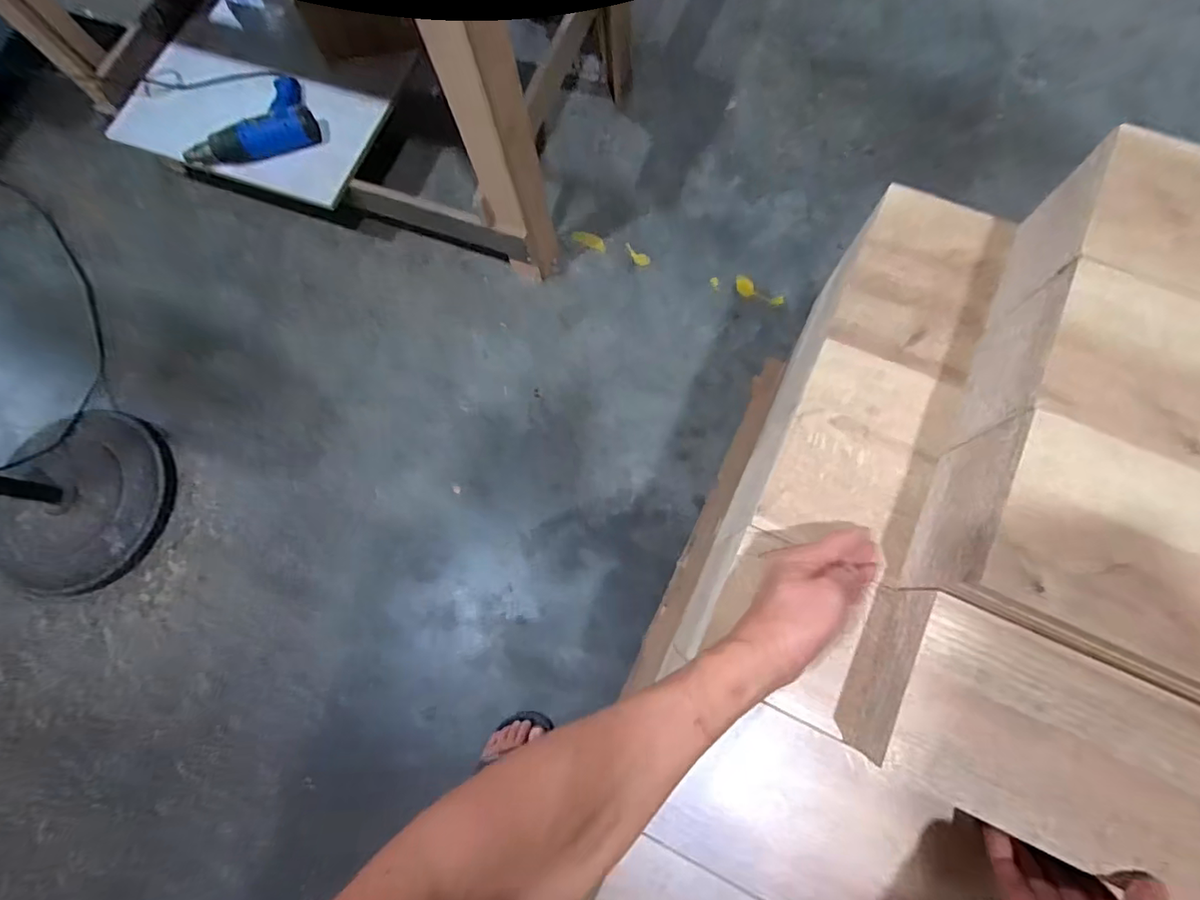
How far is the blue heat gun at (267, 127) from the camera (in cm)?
117.2
